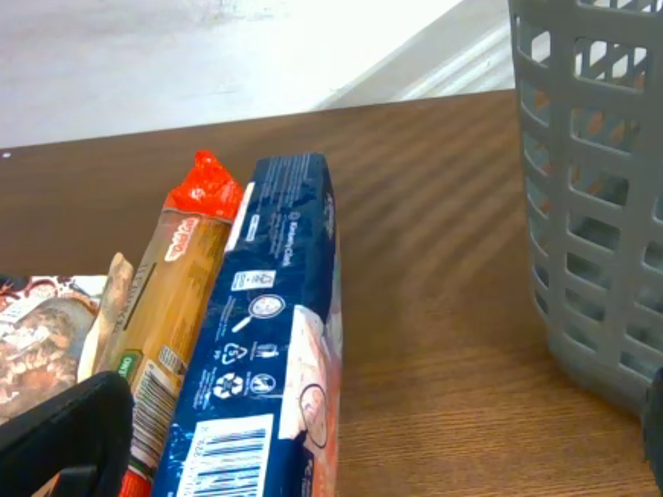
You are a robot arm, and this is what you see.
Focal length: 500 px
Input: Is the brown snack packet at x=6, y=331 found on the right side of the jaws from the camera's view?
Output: No.
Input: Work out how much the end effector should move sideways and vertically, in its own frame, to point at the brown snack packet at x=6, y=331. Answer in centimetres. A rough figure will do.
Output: The in-plane displacement from the gripper axis to the brown snack packet at x=6, y=331 amounts to 25 cm to the left and 12 cm down.
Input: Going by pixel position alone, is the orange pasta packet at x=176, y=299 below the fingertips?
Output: No.
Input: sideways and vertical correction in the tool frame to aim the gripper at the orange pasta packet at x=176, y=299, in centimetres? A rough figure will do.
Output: It's 13 cm to the left and 9 cm down in the gripper's frame.
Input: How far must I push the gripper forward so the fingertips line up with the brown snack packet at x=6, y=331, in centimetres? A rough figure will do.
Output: Approximately 17 cm.
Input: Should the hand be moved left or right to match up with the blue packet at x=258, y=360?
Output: Left.
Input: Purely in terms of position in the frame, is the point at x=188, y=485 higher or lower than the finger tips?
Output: In the frame, the point at x=188, y=485 appears lower than the finger tips.
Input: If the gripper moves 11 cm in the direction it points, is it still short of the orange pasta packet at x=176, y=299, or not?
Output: Yes.
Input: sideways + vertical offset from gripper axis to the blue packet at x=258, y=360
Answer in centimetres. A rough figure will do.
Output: Aligning the claw with the blue packet at x=258, y=360 in the gripper's frame takes 6 cm to the left and 8 cm down.
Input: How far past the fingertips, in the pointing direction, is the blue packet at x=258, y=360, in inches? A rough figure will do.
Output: 4 in from the fingertips.
